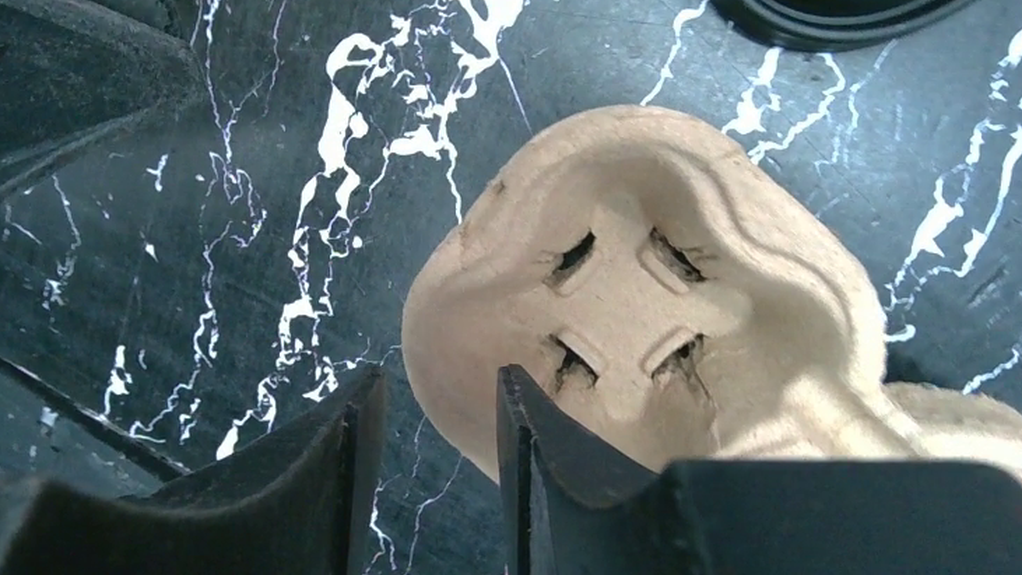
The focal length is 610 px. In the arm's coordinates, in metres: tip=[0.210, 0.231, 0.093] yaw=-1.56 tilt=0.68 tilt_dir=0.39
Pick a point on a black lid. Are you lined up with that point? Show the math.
Black lid: pixel (801, 4)
Spot straight below the gripper: (460, 349)
Error right in the image ~ 0.084 m
Error up in the image ~ 0.092 m
Image right, in the arm's axes = (cos(yaw), sin(yaw)) = (cos(-1.56), sin(-1.56)) = (0.011, -1.000)
Image up, in the arm's axes = (-sin(yaw), cos(yaw)) = (1.000, 0.011)
Move = error right * image right + error up * image up = 0.084 * (0.011, -1.000) + 0.092 * (1.000, 0.011) = (0.093, -0.083) m
Goal = tip + move = (0.210, 0.231) + (0.093, -0.083) = (0.303, 0.148) m
Length of the move = sqrt(0.093**2 + (-0.083)**2) = 0.125 m
Lined up (within 0.02 m)? 0.125 >= 0.02, so no
